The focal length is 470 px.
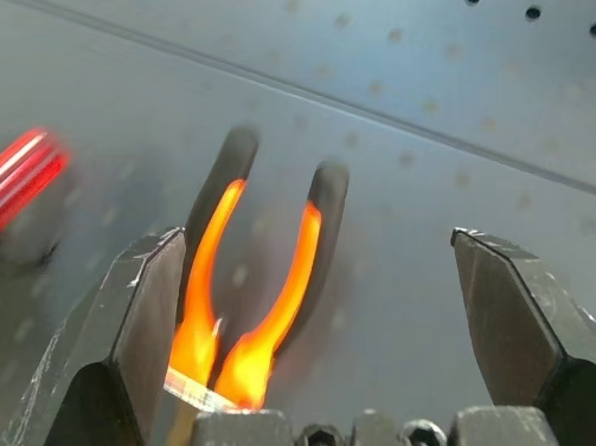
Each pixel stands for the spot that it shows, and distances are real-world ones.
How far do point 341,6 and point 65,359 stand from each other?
19.3 centimetres

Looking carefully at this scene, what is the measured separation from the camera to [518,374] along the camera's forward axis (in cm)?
9.1

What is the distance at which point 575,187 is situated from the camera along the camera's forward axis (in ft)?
0.609

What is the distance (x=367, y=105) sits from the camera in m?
0.206

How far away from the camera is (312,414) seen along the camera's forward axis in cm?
20.2

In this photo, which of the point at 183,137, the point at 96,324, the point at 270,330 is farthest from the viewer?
the point at 183,137

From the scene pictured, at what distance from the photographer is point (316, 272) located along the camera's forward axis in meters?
0.186

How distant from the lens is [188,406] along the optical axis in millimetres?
196

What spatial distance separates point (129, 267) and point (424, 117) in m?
0.148

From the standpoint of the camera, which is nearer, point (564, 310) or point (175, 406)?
point (564, 310)

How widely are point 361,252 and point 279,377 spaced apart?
0.067 m

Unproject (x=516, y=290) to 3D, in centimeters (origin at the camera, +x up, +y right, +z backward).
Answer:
(-1.3, 4.3, -9.3)

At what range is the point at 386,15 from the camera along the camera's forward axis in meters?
0.207

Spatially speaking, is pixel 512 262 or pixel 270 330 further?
pixel 270 330

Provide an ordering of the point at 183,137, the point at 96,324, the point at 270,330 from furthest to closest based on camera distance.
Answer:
the point at 183,137 > the point at 270,330 > the point at 96,324

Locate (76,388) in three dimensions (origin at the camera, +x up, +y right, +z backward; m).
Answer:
(-0.026, -0.034, -0.071)

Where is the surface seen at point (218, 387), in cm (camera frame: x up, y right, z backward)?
(-6.5, -3.1, -18.4)

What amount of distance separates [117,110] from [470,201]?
0.574ft

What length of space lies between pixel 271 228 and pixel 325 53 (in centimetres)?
8.4

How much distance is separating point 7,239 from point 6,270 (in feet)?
0.054

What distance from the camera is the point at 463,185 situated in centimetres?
19.5

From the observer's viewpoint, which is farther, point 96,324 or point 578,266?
point 578,266

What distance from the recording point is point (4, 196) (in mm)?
204
